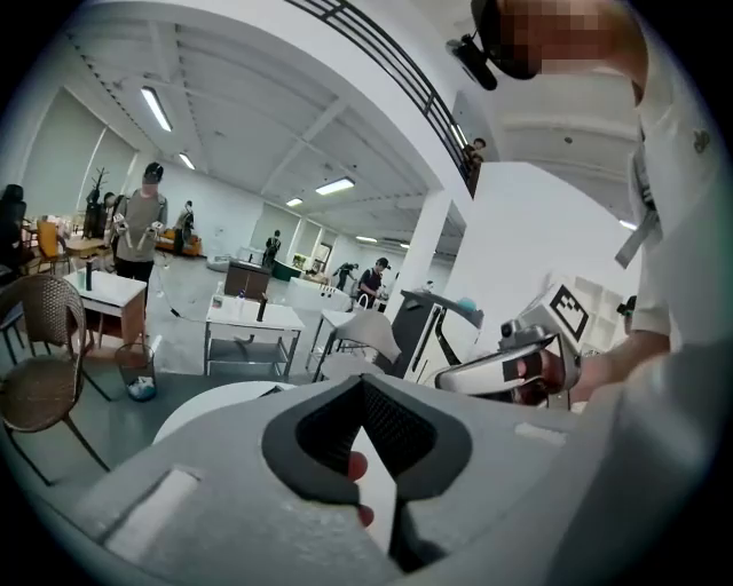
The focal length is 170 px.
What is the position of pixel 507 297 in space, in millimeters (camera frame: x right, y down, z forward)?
(1994, 91, 1962)

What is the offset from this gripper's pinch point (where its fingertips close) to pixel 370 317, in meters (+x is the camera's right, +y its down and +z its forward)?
(0.053, 0.159, 1.221)

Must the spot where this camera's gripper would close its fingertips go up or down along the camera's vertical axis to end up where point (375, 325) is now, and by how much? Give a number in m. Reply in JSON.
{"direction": "down", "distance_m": 0.221}

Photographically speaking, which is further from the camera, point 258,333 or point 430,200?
point 430,200

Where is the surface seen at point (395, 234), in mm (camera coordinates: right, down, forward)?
(980, -1674, 4926)

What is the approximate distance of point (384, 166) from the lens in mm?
2256

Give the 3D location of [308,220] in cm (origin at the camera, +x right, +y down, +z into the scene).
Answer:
(-160.8, -209.9, 482.9)

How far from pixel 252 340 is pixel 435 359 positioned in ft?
4.806

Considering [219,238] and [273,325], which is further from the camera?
[219,238]

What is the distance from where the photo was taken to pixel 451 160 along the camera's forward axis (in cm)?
180.1

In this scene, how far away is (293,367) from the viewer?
1757mm

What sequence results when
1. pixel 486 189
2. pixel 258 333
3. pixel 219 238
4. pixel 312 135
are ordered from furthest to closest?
1. pixel 219 238
2. pixel 486 189
3. pixel 312 135
4. pixel 258 333

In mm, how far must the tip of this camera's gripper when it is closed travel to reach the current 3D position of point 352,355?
1221

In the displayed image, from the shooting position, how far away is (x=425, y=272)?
209.9 cm

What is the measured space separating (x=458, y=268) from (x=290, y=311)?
2490 millimetres

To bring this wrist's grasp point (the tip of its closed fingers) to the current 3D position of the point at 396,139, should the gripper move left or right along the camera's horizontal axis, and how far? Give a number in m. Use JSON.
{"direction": "right", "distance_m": 0.322}

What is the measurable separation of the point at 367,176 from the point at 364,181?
99 mm

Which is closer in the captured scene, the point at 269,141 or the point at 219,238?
the point at 269,141

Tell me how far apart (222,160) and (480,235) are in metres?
5.781

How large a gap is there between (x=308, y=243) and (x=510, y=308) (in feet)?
16.534

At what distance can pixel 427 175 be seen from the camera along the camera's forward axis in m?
1.737

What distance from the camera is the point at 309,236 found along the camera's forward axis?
4.949 m

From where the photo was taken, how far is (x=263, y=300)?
1105 millimetres

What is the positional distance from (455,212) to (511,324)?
2.737m

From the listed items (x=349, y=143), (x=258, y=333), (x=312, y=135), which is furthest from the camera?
(x=349, y=143)

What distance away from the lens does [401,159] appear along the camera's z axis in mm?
1968

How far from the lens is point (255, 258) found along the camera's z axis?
4.783 metres
